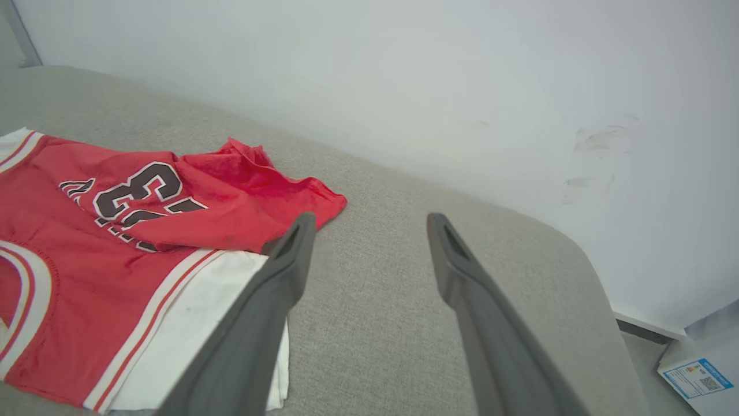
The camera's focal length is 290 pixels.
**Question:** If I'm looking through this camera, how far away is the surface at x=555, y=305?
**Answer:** about 33.9 cm

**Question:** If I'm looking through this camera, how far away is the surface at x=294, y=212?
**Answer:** about 33.8 cm

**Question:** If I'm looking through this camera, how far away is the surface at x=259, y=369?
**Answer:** about 6.2 cm

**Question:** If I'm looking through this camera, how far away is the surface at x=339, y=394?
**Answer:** about 22.5 cm

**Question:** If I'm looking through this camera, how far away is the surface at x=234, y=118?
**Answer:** about 50.9 cm

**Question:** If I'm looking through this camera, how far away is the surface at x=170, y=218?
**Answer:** about 26.2 cm

